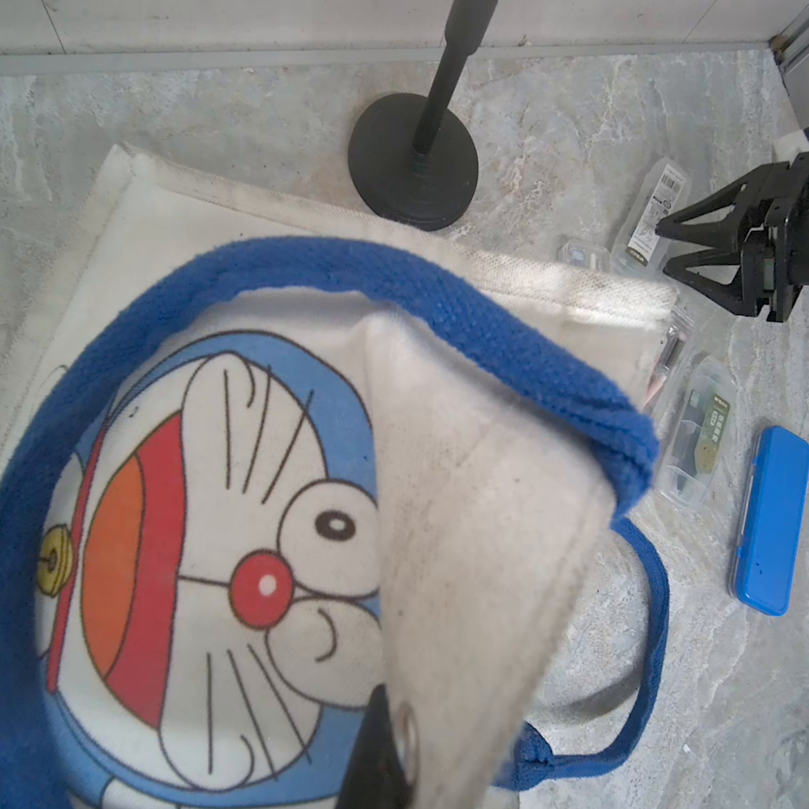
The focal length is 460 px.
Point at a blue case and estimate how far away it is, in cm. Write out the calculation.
Location: (772, 516)
Edge pixels: (757, 609), (788, 431)
Size in the image = sqrt((788 - 757)**2 + (609 - 431)**2) = 181 px
Real size ~ 15.7 cm
Depth = focal length * real size / size in the image = 460 * 15.7 / 181 = 39.9 cm
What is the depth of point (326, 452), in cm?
13.5
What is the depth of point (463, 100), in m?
0.42
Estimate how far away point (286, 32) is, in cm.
38.6
